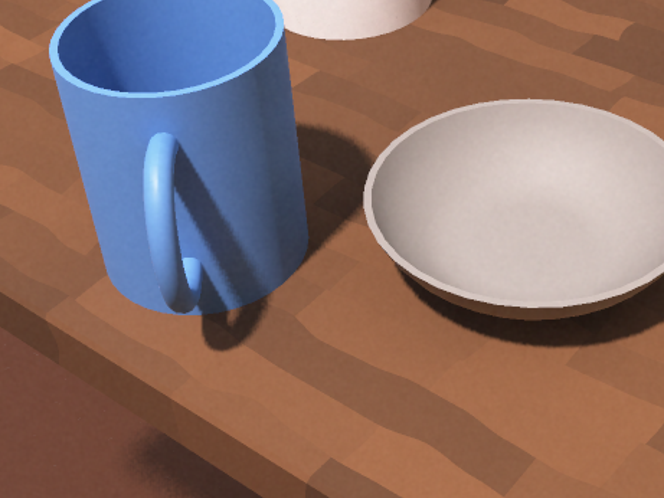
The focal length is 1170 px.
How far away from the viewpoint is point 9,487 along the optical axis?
5.243 ft

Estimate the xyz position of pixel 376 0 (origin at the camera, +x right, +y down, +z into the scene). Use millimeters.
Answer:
(23, -126, 589)

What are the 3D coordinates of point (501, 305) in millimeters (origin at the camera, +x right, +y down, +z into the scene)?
(58, 20, 400)

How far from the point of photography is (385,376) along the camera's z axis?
422mm

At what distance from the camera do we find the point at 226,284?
0.45 m

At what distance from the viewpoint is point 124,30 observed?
45.5 cm

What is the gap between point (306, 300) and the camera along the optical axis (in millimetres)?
455

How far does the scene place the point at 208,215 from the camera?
0.42 meters

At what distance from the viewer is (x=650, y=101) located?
1.770 feet

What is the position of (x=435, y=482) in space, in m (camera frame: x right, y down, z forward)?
(0.034, 0.077, 0.385)

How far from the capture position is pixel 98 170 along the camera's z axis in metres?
0.42

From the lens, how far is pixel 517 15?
1.993 ft
